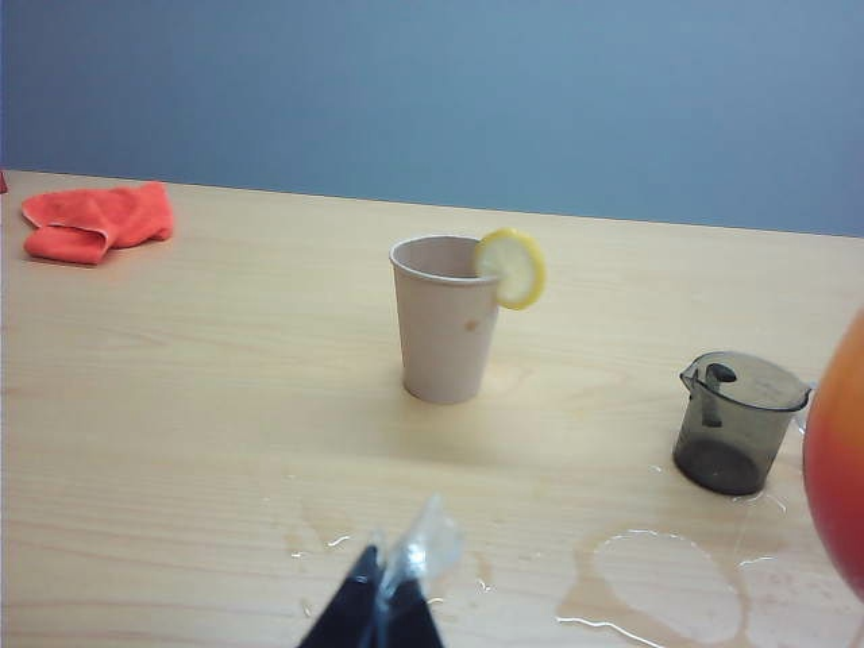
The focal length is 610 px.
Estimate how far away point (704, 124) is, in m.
0.710
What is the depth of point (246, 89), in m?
0.718
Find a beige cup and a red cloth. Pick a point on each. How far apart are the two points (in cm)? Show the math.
Beige cup: pixel (448, 307), depth: about 35.7 cm
Red cloth: pixel (78, 222), depth: about 58.3 cm
Difference across the image: about 35.9 cm
Depth difference = 58.3 - 35.7 = 22.6 cm
Distance = sqrt(difference across the image^2 + depth difference^2) = sqrt(35.9^2 + 22.6^2) = 42.4 cm
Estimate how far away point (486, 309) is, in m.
0.365
